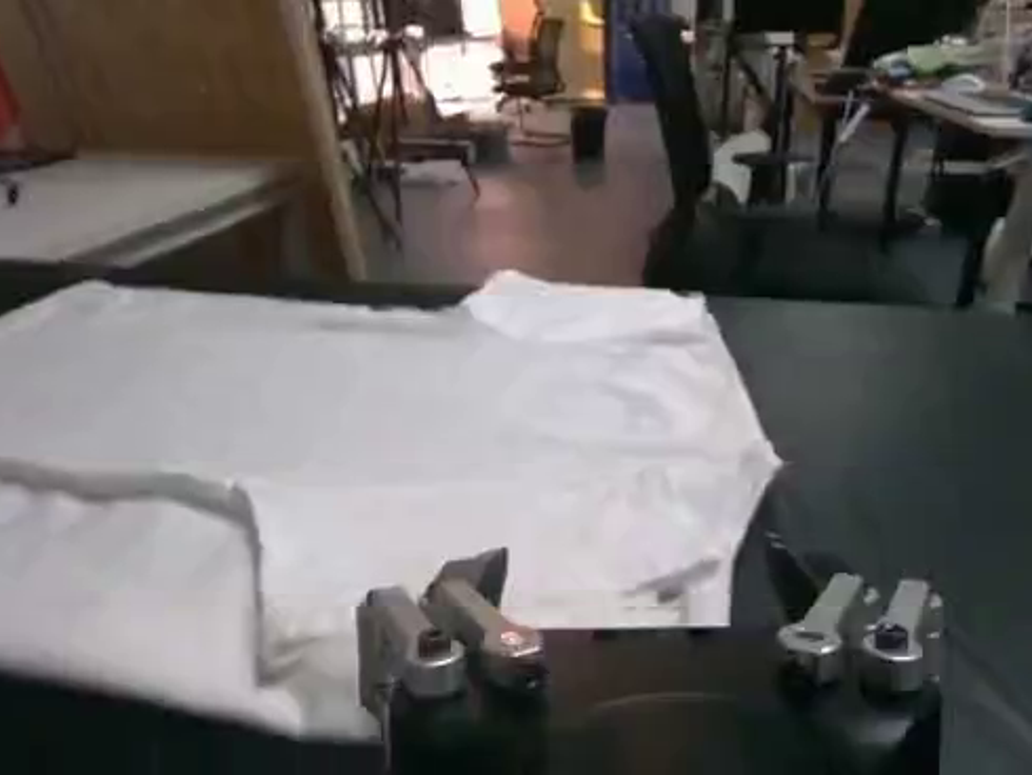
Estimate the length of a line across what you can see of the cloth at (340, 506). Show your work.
Physical span: about 37.1 cm
Edges: (13, 514), (759, 496)
Apparent span = sqrt((759 - 13)^2 + (514 - 496)^2) = 746 px
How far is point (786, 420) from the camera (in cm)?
40.6
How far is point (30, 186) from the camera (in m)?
1.048
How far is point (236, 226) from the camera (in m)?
1.085
